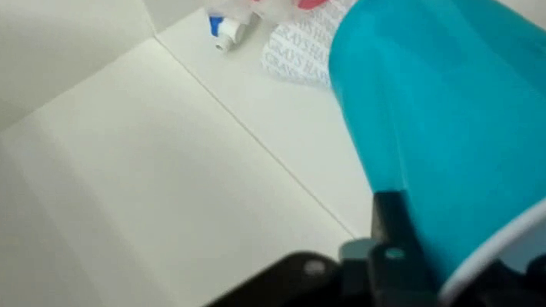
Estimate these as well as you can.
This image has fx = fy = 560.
Determine whether the surface at (191,20) or the surface at (458,267) is closer to the camera.
A. the surface at (191,20)
B. the surface at (458,267)
Answer: B
Find the depth of the surface at (114,261).
A. 36.5 cm
B. 61.8 cm
Answer: B
camera to the surface at (102,95) distance pls
A. 131.9 cm
B. 75.0 cm
C. 42.6 cm
Answer: B
From where this photo was taken, how far away is the surface at (48,71)?
A. 72.6 cm
B. 107.9 cm
Answer: A
How far is the surface at (287,135) from where the picture was taken?
A. 141.8 cm
B. 65.1 cm
Answer: B
If you stretched a string from the surface at (287,135) straight to the surface at (114,261), how long would it be?
A. 23.7 cm
B. 13.6 cm
Answer: A
What's the distance from my viewpoint to the surface at (517,81)?
A. 13.2 cm
B. 20.8 cm
Answer: A
